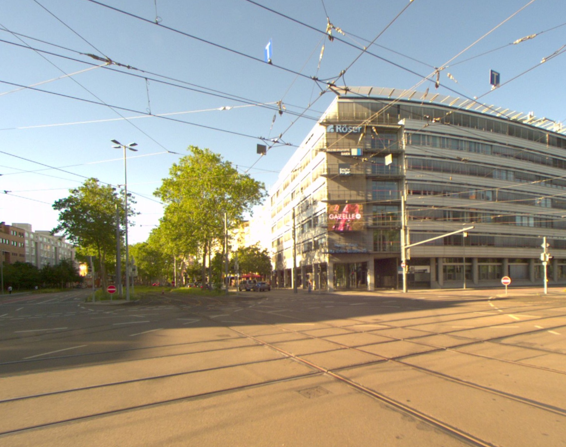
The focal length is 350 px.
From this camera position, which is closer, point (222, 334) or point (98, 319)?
point (222, 334)

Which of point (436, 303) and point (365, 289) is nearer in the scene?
point (436, 303)

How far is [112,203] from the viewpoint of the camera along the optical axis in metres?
51.2

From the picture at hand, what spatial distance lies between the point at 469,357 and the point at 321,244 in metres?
40.7

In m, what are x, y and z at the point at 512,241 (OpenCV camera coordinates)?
(33.48, 2.42, 47.24)

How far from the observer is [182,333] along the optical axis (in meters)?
11.7

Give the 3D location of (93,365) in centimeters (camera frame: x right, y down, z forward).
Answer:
(-394, 301, 747)

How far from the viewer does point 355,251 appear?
4252 centimetres

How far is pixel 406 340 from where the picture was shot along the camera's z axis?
9.23 m

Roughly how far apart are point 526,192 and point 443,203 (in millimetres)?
15589

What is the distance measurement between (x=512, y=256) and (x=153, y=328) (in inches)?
2003

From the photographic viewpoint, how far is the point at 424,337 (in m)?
9.84

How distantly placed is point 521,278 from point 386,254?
23.4 m

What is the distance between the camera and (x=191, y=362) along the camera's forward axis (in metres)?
7.29

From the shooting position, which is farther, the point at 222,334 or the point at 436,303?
the point at 436,303

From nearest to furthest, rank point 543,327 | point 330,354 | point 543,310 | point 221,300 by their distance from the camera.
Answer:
point 330,354 < point 543,327 < point 543,310 < point 221,300

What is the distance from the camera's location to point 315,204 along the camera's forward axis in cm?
5023

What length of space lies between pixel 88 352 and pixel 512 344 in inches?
433

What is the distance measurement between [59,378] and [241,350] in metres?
3.57

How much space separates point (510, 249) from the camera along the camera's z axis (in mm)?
46956

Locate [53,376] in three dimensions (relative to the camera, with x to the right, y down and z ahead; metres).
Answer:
(-4.29, 2.91, 6.76)

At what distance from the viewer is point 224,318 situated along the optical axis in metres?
16.0

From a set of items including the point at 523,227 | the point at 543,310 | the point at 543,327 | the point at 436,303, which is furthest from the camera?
the point at 523,227
